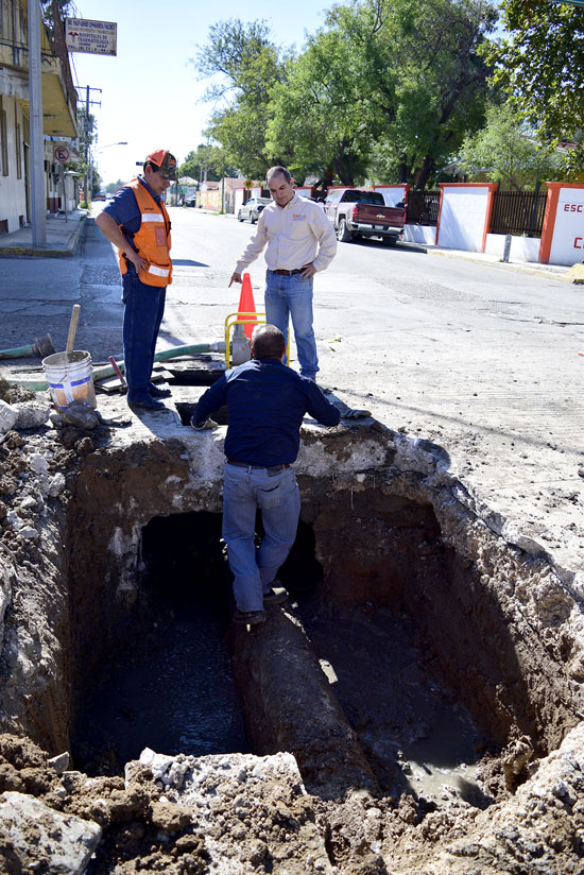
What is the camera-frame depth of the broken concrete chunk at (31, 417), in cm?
502.3
